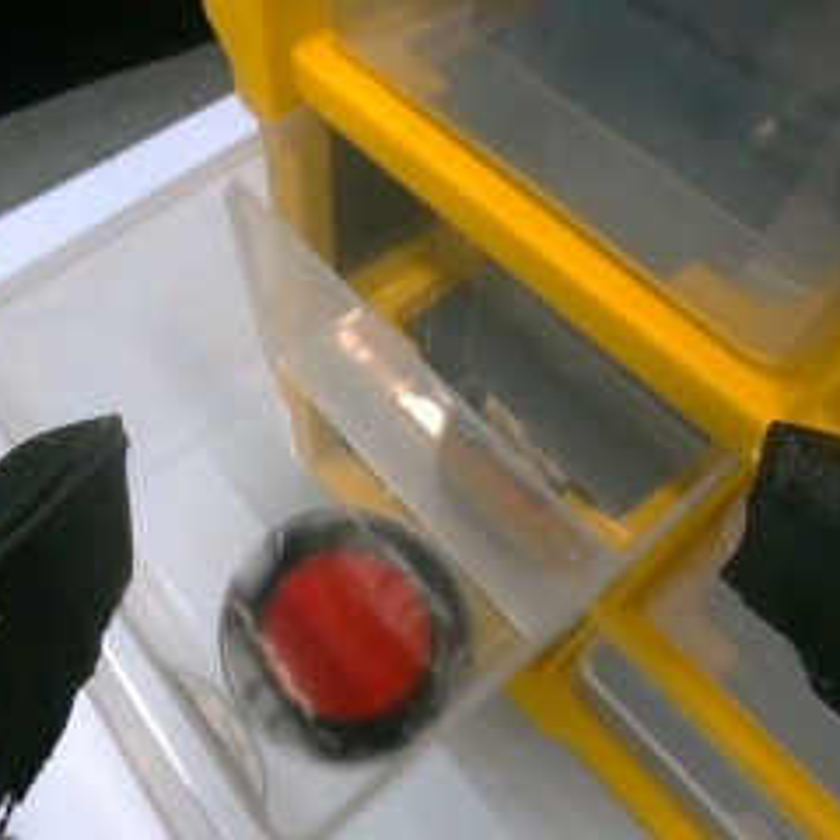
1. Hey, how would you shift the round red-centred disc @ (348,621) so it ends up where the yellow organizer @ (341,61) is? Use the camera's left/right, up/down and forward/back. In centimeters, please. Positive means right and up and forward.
-0.1, 12.4, -3.2
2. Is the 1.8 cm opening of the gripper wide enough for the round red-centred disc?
No
